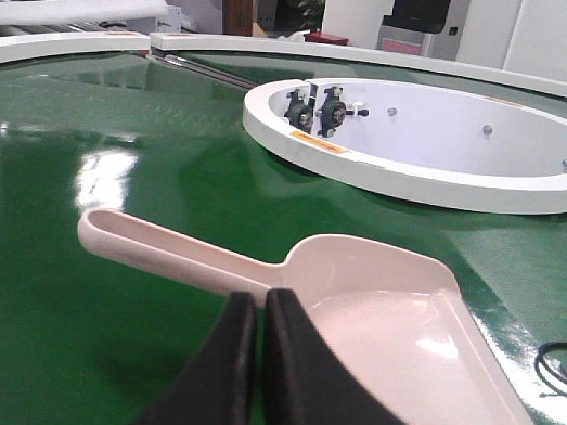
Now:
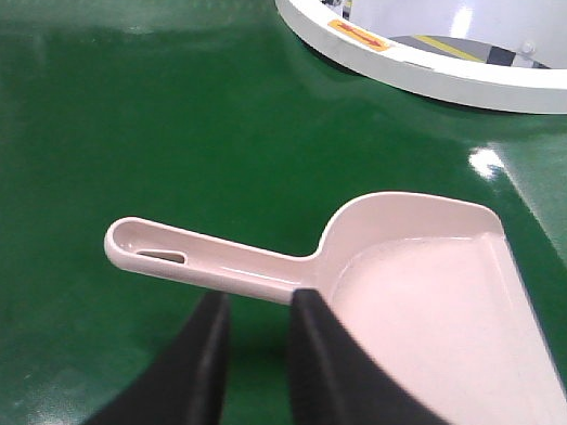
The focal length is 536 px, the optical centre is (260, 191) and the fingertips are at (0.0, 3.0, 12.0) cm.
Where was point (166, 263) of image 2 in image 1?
[138, 247]
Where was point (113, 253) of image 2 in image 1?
[86, 231]
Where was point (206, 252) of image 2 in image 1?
[178, 247]
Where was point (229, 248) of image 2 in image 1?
[200, 248]
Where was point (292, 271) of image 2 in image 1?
[262, 274]
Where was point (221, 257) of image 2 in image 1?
[193, 254]
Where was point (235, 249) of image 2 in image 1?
[206, 249]
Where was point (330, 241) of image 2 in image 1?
[297, 259]
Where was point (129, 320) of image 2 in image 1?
[84, 344]
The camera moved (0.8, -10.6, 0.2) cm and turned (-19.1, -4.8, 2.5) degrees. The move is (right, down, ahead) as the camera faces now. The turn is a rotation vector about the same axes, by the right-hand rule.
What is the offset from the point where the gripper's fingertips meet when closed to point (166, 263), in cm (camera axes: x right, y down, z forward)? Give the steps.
Same point in image 1: (138, 247)
Lens distortion: small
With the camera's turn undone = (138, 247) rotated by (19.1, 4.8, -2.5) degrees = (182, 71)
Disparity in y = 71 - 263 = -192 px
Pixels from centre = 71 - 191 = -120 px
Depth = (focal length × move down - pixels from centre × move ahead) / disparity = (536 × (-10.6) - (-120) × 0.2) / (-192) = (-5681.6 - (-24)) / (-192) = -5657.6 / (-192) = 29.5 cm
Right of the camera = (x - centre x) × depth / focal length = (166 - 260) × 29.5 / 536 = -5.2 cm
Down from the camera = (y - centre y) × depth / focal length = (263 - 191) × 29.5 / 536 = 4.0 cm
Offset = (right, down, depth) - fingertips = (-5.2, 4.0, 29.5) - (0.0, 3.0, 12.0) = (-5.2, 1.0, 17.5) cm
Is that point where the fingertips would close? no
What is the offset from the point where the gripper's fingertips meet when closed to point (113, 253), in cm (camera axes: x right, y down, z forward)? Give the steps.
Same point in image 1: (86, 231)
Lens distortion: small
With the camera's turn undone = (86, 231) rotated by (19.1, 4.8, -2.5) degrees = (128, 57)
Disparity in y = 57 - 253 = -196 px
Pixels from centre = 57 - 191 = -134 px
Depth = (focal length × move down - pixels from centre × move ahead) / disparity = (536 × (-10.6) - (-134) × 0.2) / (-196) = (-5681.6 - (-26.8)) / (-196) = -5654.8 / (-196) = 28.9 cm
Right of the camera = (x - centre x) × depth / focal length = (113 - 260) × 28.9 / 536 = -7.9 cm
Down from the camera = (y - centre y) × depth / focal length = (253 - 191) × 28.9 / 536 = 3.3 cm
Offset = (right, down, depth) - fingertips = (-7.9, 3.3, 28.9) - (0.0, 3.0, 12.0) = (-7.9, 0.3, 16.9) cm
Is that point where the fingertips would close? no
